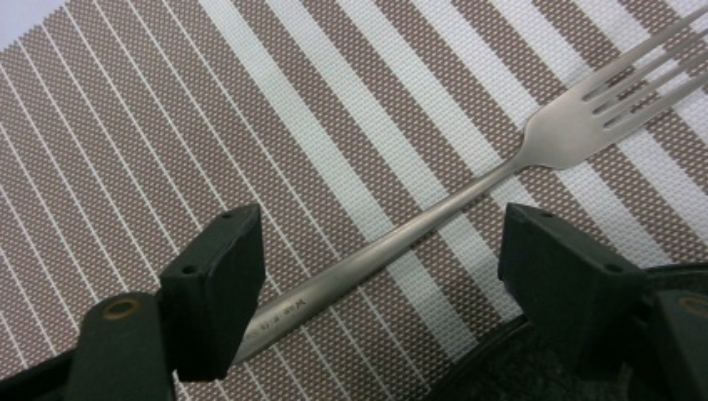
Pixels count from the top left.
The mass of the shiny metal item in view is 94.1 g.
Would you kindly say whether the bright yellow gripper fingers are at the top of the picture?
The gripper fingers are actually black or dark grey, and they are in the lower part of the picture.
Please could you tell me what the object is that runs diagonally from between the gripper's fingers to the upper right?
It is a metal fork.
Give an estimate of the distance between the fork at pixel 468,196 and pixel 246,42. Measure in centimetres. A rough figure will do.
Looks like 11 cm.
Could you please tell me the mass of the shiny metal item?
The shiny metal item has a mass of 94.1 g.
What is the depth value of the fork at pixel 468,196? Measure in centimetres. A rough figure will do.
Depth: 13 cm.
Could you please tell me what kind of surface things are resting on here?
A striped, woven-looking mat or cloth.
